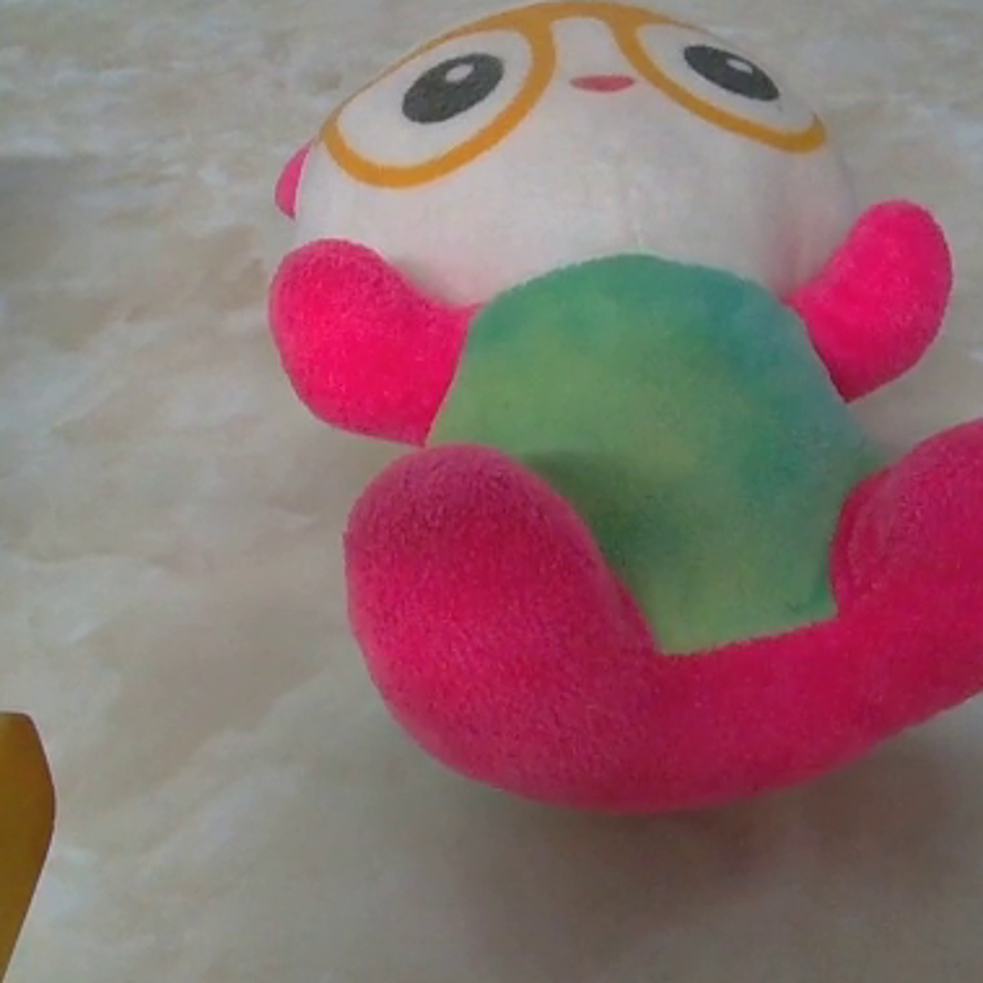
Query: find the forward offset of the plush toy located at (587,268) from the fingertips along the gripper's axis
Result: 10.3 centimeters
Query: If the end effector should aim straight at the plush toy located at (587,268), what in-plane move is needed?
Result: 0.6 centimeters to the right and 1.2 centimeters up
